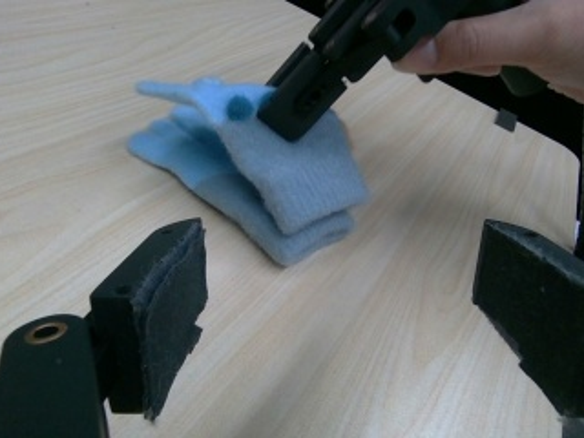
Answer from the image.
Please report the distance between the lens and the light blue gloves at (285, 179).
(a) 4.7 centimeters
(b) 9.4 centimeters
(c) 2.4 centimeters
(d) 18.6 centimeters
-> (d) 18.6 centimeters
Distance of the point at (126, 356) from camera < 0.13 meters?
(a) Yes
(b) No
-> (a) Yes
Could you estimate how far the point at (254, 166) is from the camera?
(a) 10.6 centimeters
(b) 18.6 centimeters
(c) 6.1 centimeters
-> (b) 18.6 centimeters
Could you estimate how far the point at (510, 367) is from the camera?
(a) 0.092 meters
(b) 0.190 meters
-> (b) 0.190 meters
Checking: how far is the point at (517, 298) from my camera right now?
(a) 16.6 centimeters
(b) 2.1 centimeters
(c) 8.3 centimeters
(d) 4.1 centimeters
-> (c) 8.3 centimeters
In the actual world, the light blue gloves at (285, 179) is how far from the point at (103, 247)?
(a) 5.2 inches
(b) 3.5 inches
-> (b) 3.5 inches
